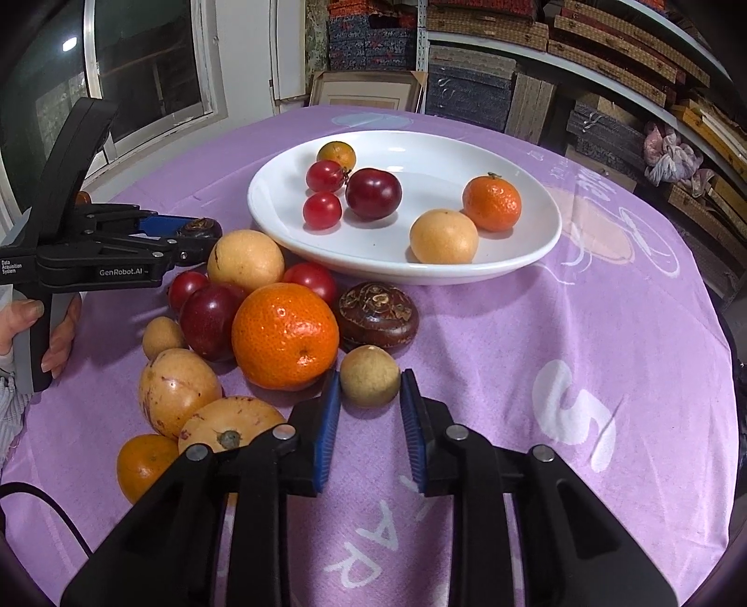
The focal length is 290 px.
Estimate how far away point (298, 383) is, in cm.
11.4
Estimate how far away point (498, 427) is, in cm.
11.9
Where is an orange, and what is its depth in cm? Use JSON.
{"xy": [284, 334], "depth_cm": 10.6}
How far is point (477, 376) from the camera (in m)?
0.136
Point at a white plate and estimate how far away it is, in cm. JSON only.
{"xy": [434, 167], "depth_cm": 28.6}
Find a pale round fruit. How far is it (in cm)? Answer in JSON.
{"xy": [442, 236], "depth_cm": 15.6}
